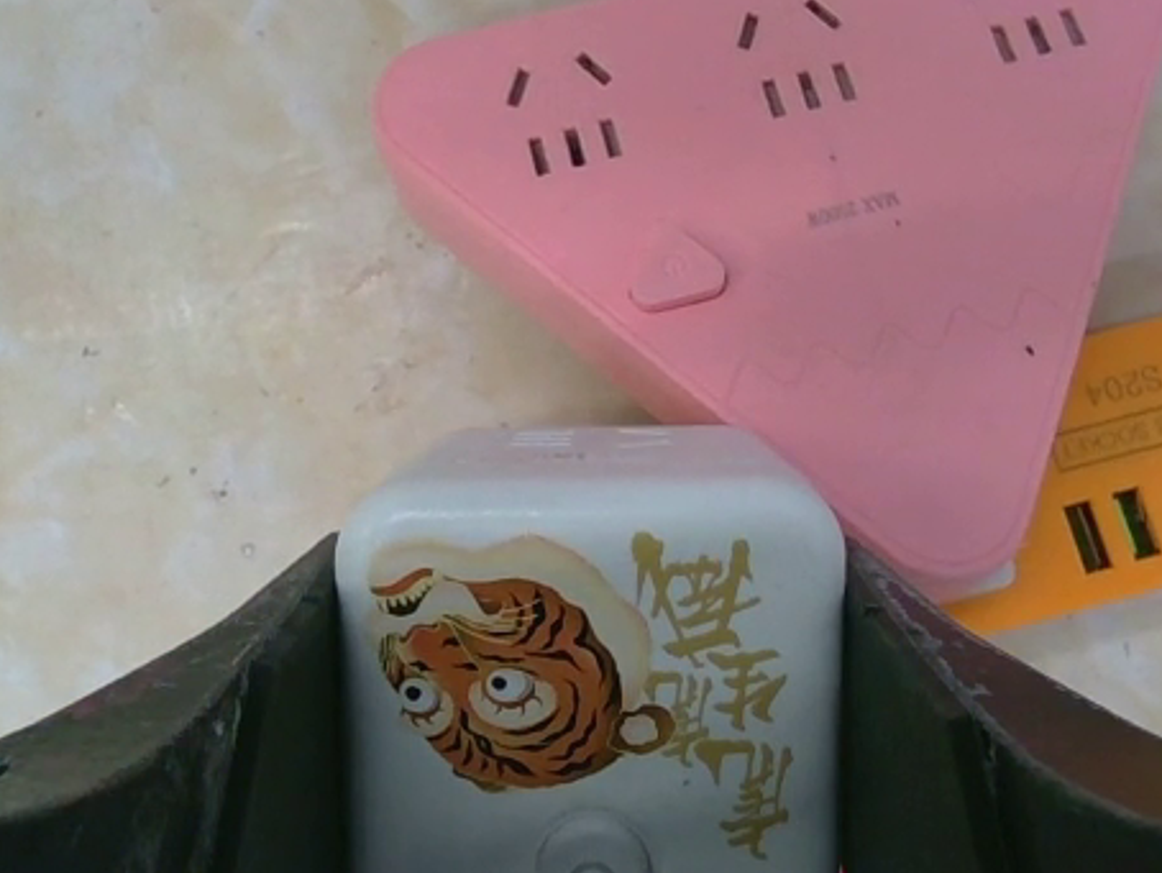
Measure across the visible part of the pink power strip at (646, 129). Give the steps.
Real span ≈ 12.5 cm
Edges: (401, 59), (1102, 260)
Span in the image = √((1102 − 401)² + (260 − 59)²) = 729 px
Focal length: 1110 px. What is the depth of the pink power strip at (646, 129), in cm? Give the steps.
Distance from the camera = focal length × real span ÷ span in the image = 1110 × 12.5 ÷ 729 = 19.0 cm
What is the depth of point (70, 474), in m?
0.231
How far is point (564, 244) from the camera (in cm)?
18.4
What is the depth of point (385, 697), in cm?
11.9
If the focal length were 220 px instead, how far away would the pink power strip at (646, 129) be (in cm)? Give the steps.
Distance from the camera = focal length × real span ÷ span in the image = 220 × 12.5 ÷ 729 = 3.8 cm
